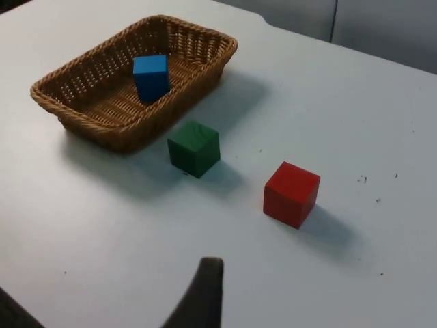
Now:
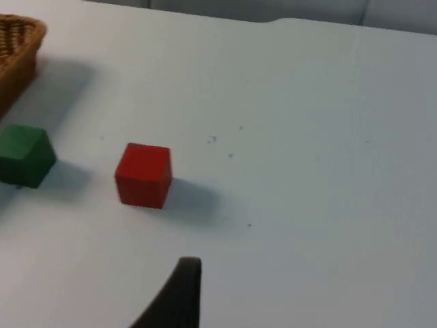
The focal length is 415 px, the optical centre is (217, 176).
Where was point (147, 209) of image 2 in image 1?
[285, 225]
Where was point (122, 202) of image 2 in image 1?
[265, 213]
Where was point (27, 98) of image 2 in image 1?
[208, 101]
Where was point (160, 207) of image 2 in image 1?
[297, 227]
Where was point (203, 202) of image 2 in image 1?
[339, 235]
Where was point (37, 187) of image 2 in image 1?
[199, 178]
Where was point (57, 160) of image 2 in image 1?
[220, 160]
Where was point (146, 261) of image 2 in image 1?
[272, 271]
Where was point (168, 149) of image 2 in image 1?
[318, 176]
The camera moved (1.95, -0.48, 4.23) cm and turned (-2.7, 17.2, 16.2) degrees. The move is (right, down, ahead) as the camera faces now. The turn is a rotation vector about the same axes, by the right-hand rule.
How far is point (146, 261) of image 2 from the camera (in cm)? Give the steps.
Match in image 1: (272, 271)
Lens distortion: small
With the camera's turn undone = (272, 271) rotated by (2.7, -17.2, -16.2) degrees = (170, 249)
Parallax in x = 170 − 146 = 24 px
Pixels from centre = 170 − 217 = -47 px
Depth = (focal length × move right − pixels from centre × move ahead) / parallax = (415 × 1.95 − (-47) × 4.23) / 24 = (809.25 − (-198.81)) / 24 = 1008.06 / 24 = 42.0 cm
